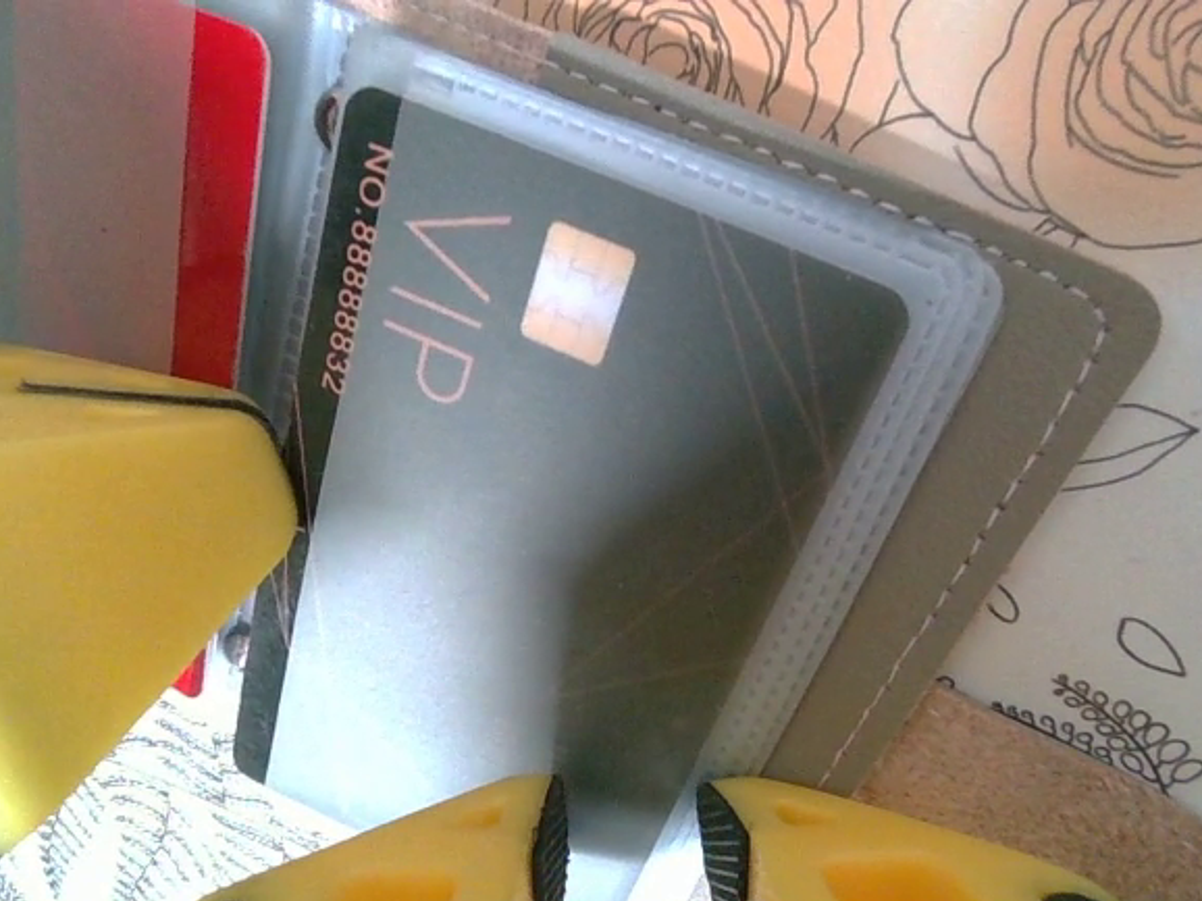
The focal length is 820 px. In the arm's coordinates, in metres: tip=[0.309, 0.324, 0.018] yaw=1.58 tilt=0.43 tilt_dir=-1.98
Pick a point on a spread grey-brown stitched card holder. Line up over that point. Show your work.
Spread grey-brown stitched card holder: pixel (1042, 375)
Going straight down, the gripper lands at: (644, 808)
Error right in the picture: about 0.036 m
Error up in the picture: about 0.051 m
Picture right, in the arm's axes = (cos(yaw), sin(yaw)) = (cos(1.58), sin(1.58)) = (-0.009, 1.000)
Picture up, in the arm's axes = (-sin(yaw), cos(yaw)) = (-1.000, -0.009)
Move = error right * picture right + error up * picture up = 0.036 * (-0.009, 1.000) + 0.051 * (-1.000, -0.009) = (-0.051, 0.036) m
New position = tip + move = (0.309, 0.324) + (-0.051, 0.036) = (0.258, 0.360) m
Length of the move = sqrt((-0.051)^2 + 0.036^2) = 0.062 m
Lined up already (within 0.02 m)? 0.062 >= 0.02, so no
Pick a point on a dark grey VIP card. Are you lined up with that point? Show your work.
Dark grey VIP card: pixel (647, 481)
Going straight down, the gripper lands at: (644, 808)
Error right in the picture: about 0.003 m
Error up in the picture: about 0.040 m
Picture right, in the arm's axes = (cos(yaw), sin(yaw)) = (cos(1.58), sin(1.58)) = (-0.009, 1.000)
Picture up, in the arm's axes = (-sin(yaw), cos(yaw)) = (-1.000, -0.009)
Move = error right * picture right + error up * picture up = 0.003 * (-0.009, 1.000) + 0.040 * (-1.000, -0.009) = (-0.040, 0.003) m
New position = tip + move = (0.309, 0.324) + (-0.040, 0.003) = (0.269, 0.327) m
Length of the move = sqrt((-0.040)^2 + 0.003^2) = 0.040 m
Lined up (within 0.02 m)? 0.040 >= 0.02, so no
